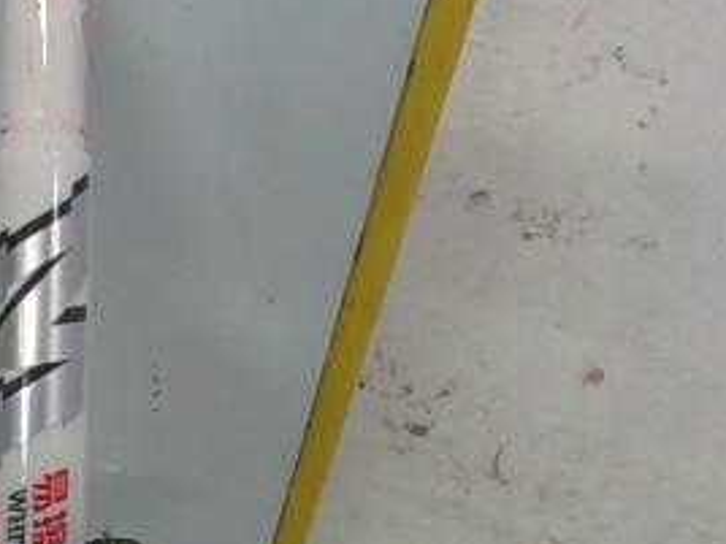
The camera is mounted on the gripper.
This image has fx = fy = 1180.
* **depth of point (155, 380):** 6.2 inches.
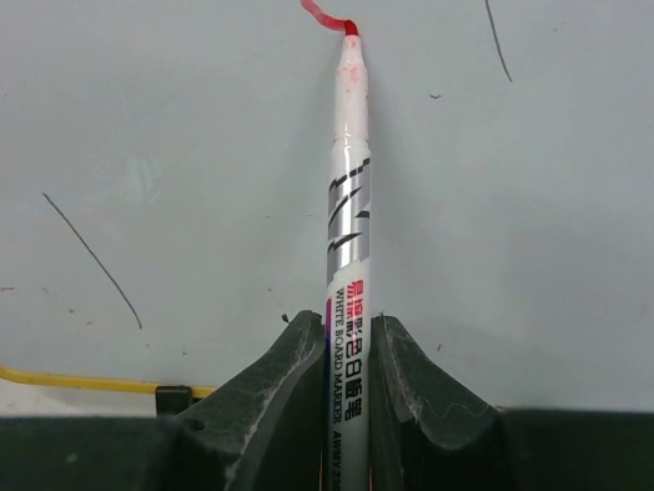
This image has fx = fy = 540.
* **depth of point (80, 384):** 8.3 inches.
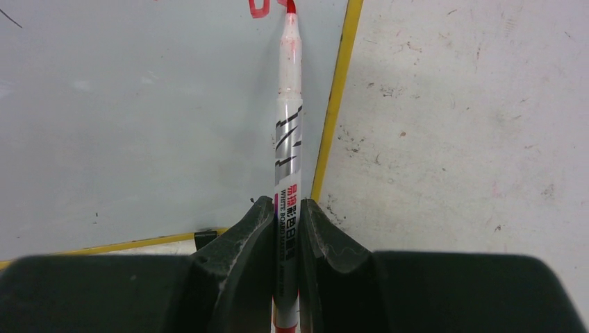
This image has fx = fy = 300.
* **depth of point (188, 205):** 7.3 inches.
